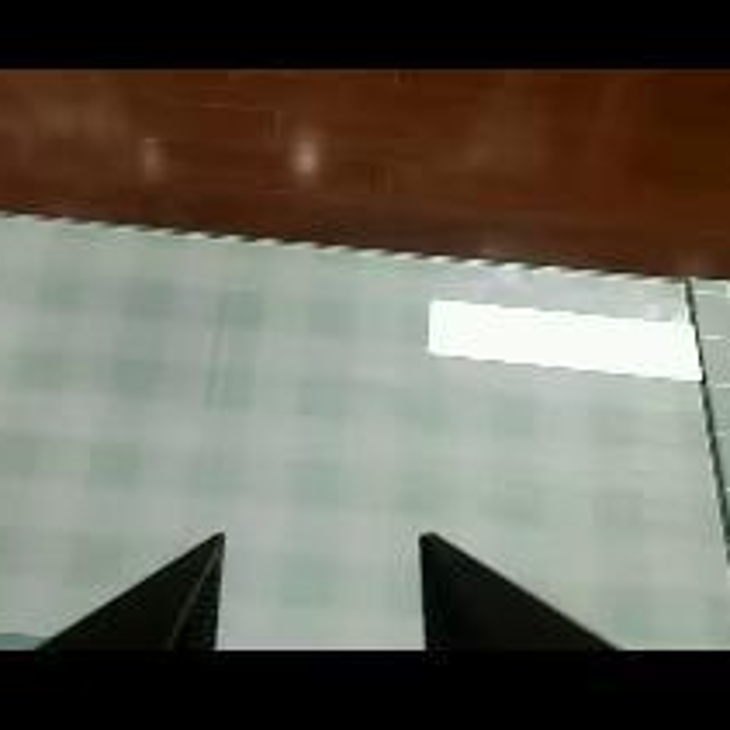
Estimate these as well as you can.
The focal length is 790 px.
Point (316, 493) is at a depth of 61.7 cm.
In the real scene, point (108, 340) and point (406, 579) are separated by 32.0 cm, point to point.
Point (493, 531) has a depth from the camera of 61.2 cm.
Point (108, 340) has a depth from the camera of 67.0 cm.
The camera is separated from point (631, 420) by 67.6 cm.
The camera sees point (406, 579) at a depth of 58.8 cm.
